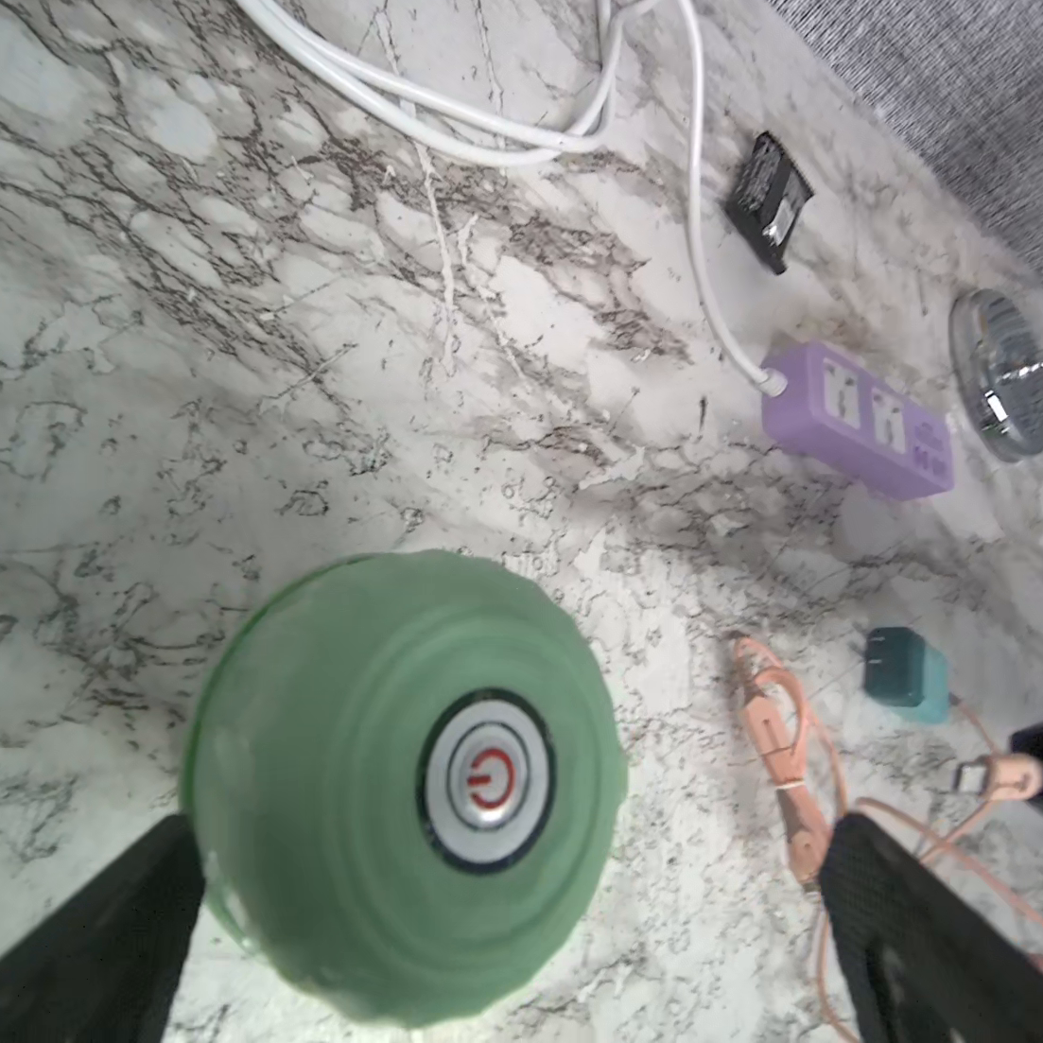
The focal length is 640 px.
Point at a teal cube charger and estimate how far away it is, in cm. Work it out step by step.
Position in the image: (908, 681)
Edge pixels: (863, 676), (947, 676)
Apparent size = 947 − 863 = 84 px
Actual size ≈ 4.7 cm
Depth = focal length × actual size ÷ apparent size = 640 × 4.7 ÷ 84 = 35.8 cm
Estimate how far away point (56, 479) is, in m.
0.178
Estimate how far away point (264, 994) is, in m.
0.182
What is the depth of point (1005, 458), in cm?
53.5
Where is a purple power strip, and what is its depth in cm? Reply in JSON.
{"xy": [856, 425], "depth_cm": 36.2}
